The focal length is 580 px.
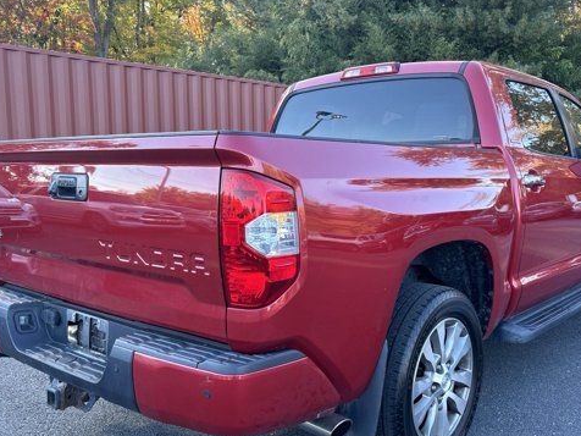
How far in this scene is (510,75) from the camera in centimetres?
342

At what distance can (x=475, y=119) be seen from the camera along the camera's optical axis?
3080 millimetres

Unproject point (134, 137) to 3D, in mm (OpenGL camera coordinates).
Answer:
(-544, 282, -2092)

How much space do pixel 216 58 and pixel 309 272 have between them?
2005 centimetres

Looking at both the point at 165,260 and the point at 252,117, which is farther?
the point at 252,117

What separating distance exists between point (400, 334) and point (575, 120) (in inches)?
109

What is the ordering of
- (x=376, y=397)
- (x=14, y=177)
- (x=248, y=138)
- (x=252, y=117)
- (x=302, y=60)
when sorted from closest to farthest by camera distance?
(x=248, y=138), (x=376, y=397), (x=14, y=177), (x=252, y=117), (x=302, y=60)

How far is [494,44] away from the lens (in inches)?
588

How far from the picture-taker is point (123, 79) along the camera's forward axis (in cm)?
859

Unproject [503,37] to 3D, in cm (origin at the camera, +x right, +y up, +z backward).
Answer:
(540, 458, -1461)

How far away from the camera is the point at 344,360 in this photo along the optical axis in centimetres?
204

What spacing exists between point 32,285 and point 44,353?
402mm

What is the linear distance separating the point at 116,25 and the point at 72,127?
20.2 metres

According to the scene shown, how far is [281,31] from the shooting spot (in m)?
17.9

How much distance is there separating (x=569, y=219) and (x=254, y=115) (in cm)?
753

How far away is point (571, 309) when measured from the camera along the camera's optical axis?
3518mm

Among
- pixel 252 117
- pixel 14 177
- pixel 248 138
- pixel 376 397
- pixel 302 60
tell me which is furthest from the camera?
pixel 302 60

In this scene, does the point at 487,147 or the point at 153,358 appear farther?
the point at 487,147

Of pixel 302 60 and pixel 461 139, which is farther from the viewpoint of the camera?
pixel 302 60

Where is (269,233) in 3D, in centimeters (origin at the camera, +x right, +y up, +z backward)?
(-7, -5, -182)

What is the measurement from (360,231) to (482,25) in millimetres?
14145

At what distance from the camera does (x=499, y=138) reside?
2999 mm

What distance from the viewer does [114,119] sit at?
8.53 m
